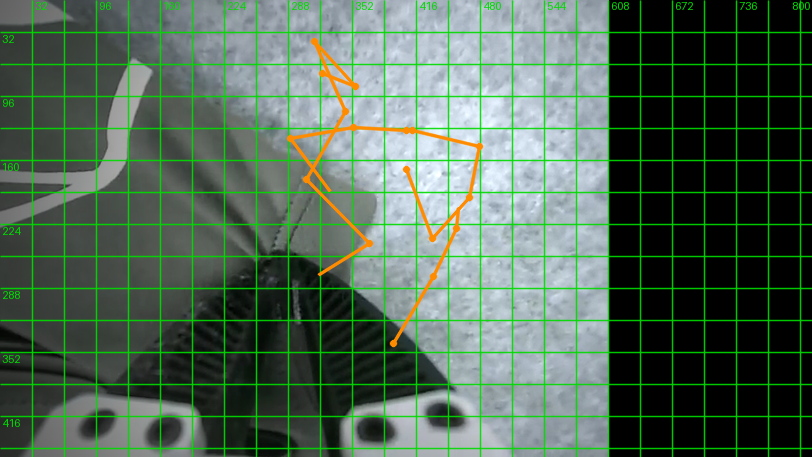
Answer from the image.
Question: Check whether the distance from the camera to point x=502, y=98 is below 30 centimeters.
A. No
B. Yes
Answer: B

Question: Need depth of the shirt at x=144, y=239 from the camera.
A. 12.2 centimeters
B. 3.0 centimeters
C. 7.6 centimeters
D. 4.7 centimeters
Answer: A

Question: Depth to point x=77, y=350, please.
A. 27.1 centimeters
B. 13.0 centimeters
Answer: B

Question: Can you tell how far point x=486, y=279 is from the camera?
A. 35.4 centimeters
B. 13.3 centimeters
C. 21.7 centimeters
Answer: B

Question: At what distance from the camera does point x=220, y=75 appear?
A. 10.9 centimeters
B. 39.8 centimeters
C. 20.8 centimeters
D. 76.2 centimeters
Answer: A

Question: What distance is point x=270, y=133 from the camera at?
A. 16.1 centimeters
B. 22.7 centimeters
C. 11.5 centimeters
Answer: C

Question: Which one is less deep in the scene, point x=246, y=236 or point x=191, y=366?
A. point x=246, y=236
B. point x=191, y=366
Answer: B

